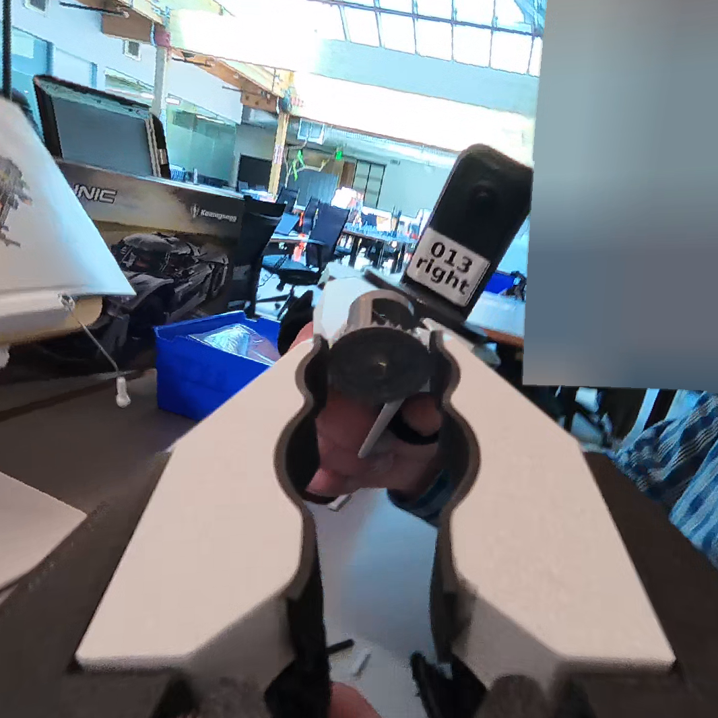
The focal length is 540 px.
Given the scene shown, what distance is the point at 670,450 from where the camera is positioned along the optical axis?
1.372 ft

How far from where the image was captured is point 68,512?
0.440 metres

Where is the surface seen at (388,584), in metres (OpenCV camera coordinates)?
(0.027, 0.194, 0.442)

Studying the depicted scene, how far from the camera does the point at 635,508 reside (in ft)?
0.259

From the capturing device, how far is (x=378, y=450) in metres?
0.262

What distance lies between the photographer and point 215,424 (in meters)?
0.101

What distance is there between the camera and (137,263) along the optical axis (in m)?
0.746

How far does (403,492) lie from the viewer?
0.337 m

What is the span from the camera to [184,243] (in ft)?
2.603

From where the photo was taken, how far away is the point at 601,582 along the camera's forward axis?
0.221 feet

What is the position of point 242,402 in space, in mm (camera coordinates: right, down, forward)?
(-22, 10, 106)

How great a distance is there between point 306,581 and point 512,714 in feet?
0.096

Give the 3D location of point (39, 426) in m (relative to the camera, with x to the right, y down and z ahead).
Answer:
(-0.333, 0.077, 0.578)
